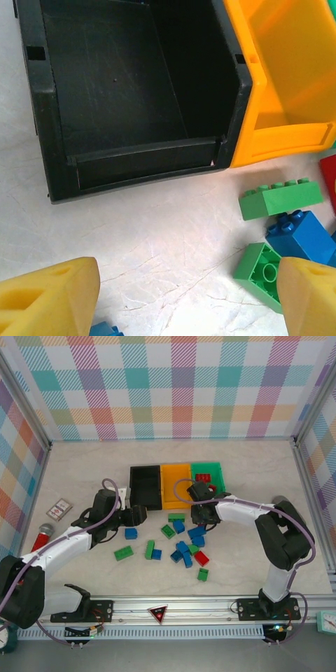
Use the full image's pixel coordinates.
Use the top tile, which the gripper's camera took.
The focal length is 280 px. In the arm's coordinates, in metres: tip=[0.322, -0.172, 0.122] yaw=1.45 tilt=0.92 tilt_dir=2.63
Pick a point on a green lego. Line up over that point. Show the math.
Green lego: pixel (281, 199)
Where the gripper would land: (119, 275)
Gap right in the image ≈ 0.113 m
Gap up in the image ≈ 0.053 m
Image right, in the arm's axes = (cos(yaw), sin(yaw)) = (cos(1.45), sin(1.45)) = (0.121, 0.993)
Image up, in the arm's axes = (-sin(yaw), cos(yaw)) = (-0.993, 0.121)
Move = gap right × image right + gap up × image up = 0.113 × (0.121, 0.993) + 0.053 × (-0.993, 0.121) = (-0.039, 0.119) m
New position = tip + move = (0.322, -0.172) + (-0.039, 0.119) = (0.283, -0.053) m
Distance to move = √((-0.039)² + 0.119²) = 0.125 m
Lined up to begin with (within 0.02 m)? 0.125 ≥ 0.02, so no
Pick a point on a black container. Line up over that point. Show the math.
Black container: pixel (37, 105)
Where the gripper would land: (119, 275)
Gap right in the image ≈ -0.057 m
Gap up in the image ≈ 0.067 m
Image right, in the arm's axes = (cos(yaw), sin(yaw)) = (cos(1.45), sin(1.45)) = (0.121, 0.993)
Image up, in the arm's axes = (-sin(yaw), cos(yaw)) = (-0.993, 0.121)
Move = gap right × image right + gap up × image up = -0.057 × (0.121, 0.993) + 0.067 × (-0.993, 0.121) = (-0.073, -0.048) m
New position = tip + move = (0.322, -0.172) + (-0.073, -0.048) = (0.249, -0.220) m
Distance to move = √((-0.073)² + (-0.048)²) = 0.087 m
Lined up to begin with (within 0.02 m)? 0.087 ≥ 0.02, so no
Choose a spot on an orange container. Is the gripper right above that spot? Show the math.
Orange container: pixel (295, 133)
Where the gripper would land: (119, 275)
Gap right in the image ≈ 0.123 m
Gap up in the image ≈ 0.106 m
Image right, in the arm's axes = (cos(yaw), sin(yaw)) = (cos(1.45), sin(1.45)) = (0.121, 0.993)
Image up, in the arm's axes = (-sin(yaw), cos(yaw)) = (-0.993, 0.121)
Move = gap right × image right + gap up × image up = 0.123 × (0.121, 0.993) + 0.106 × (-0.993, 0.121) = (-0.090, 0.135) m
New position = tip + move = (0.322, -0.172) + (-0.090, 0.135) = (0.232, -0.037) m
Distance to move = √((-0.090)² + 0.135²) = 0.162 m
Lined up (within 0.02 m)? 0.162 ≥ 0.02, so no
